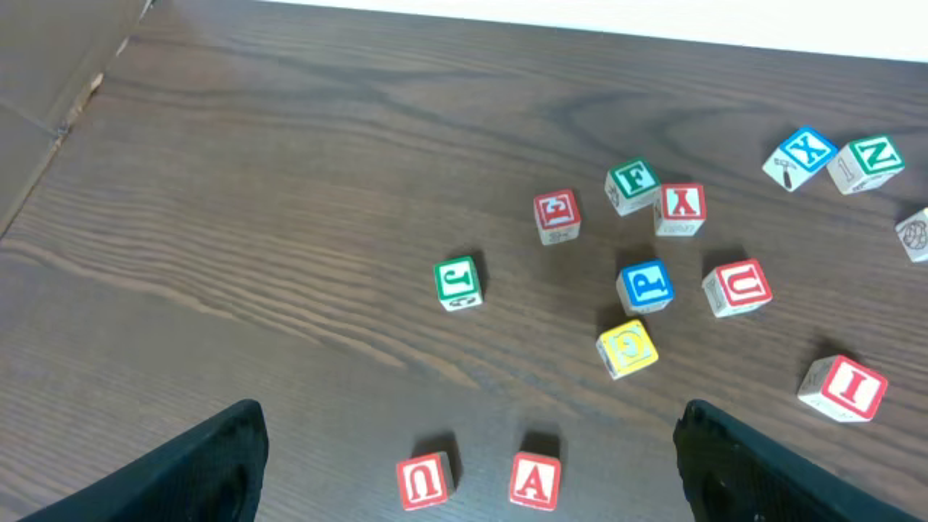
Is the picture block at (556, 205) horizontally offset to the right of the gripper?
yes
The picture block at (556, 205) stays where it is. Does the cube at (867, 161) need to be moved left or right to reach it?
left
